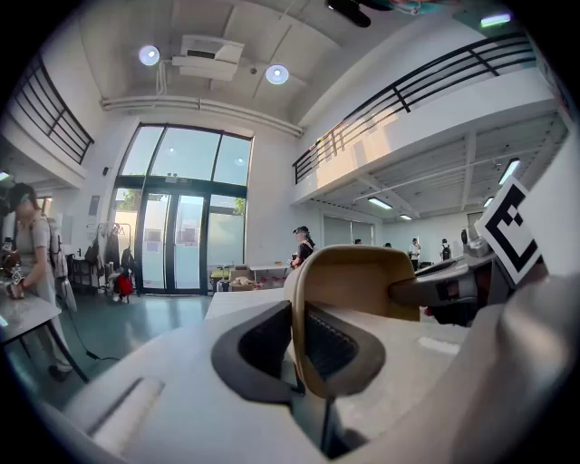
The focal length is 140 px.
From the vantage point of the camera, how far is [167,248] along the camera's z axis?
2.309 m

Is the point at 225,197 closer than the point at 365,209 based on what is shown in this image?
Yes

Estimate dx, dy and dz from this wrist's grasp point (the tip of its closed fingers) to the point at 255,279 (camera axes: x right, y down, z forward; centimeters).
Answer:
(-73.1, 83.4, 240.3)

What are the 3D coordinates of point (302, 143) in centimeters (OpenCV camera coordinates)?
(28.4, -264.7, 355.6)

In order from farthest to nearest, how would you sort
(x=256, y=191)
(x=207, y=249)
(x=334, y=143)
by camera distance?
1. (x=256, y=191)
2. (x=207, y=249)
3. (x=334, y=143)

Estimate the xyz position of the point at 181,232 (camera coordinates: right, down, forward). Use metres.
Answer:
(-2.437, -0.031, 2.516)

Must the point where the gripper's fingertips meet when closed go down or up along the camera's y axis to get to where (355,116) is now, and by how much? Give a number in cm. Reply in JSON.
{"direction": "up", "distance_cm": 229.7}

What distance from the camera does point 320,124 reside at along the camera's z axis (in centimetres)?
285.3

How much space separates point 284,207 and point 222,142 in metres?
2.479

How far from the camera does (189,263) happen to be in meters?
2.560

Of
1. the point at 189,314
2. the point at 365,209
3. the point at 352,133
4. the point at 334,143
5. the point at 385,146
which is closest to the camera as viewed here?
the point at 385,146

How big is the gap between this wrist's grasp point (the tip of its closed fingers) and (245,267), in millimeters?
2812

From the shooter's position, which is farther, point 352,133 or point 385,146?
point 352,133

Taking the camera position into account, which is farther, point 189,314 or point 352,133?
point 352,133

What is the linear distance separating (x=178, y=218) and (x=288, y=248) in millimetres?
2694

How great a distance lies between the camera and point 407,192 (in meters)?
2.838

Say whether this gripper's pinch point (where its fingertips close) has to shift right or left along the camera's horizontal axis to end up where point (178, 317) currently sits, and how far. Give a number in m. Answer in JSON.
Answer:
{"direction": "left", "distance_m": 1.809}

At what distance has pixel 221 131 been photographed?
9.770 feet

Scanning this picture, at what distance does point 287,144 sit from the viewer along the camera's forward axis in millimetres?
3699

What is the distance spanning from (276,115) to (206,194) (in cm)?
308.9

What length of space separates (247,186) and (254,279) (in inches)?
86.19

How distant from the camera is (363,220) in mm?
5132

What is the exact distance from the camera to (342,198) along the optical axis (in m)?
3.696

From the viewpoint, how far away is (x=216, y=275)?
254.8cm

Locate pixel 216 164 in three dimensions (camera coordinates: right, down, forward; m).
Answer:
(-1.916, -1.746, 2.943)

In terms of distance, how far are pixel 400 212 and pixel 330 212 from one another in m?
3.003

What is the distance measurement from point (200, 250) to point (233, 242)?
0.764 metres
